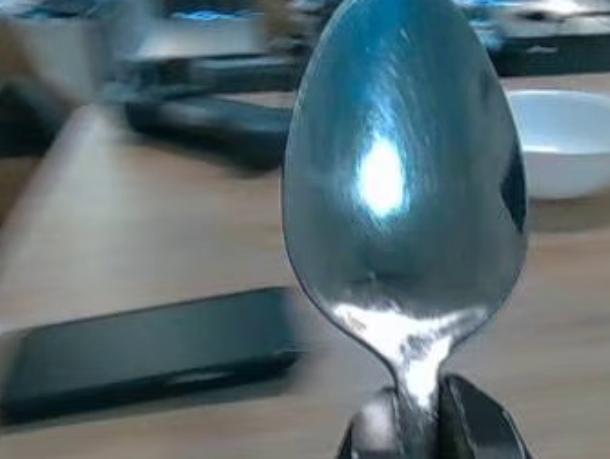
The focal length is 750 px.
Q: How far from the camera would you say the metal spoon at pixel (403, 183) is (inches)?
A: 4.7 in
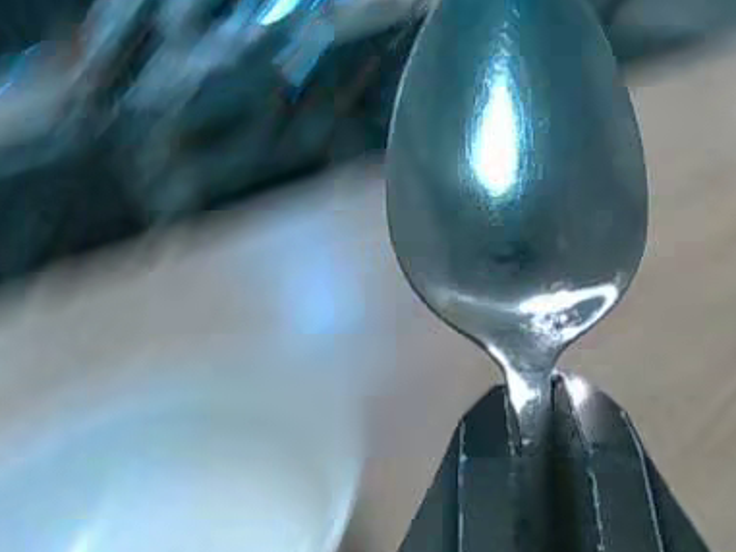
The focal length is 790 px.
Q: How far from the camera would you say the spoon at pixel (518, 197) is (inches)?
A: 4.5 in
